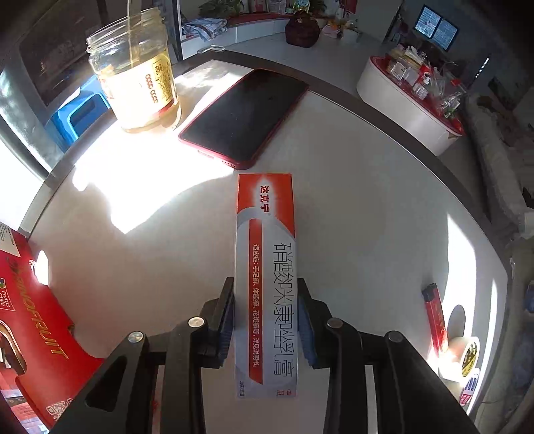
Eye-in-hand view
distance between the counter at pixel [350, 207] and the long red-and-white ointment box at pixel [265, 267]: 9.0cm.
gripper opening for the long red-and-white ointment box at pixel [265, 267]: 2.9cm.
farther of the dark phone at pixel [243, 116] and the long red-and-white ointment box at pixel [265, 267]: The dark phone.
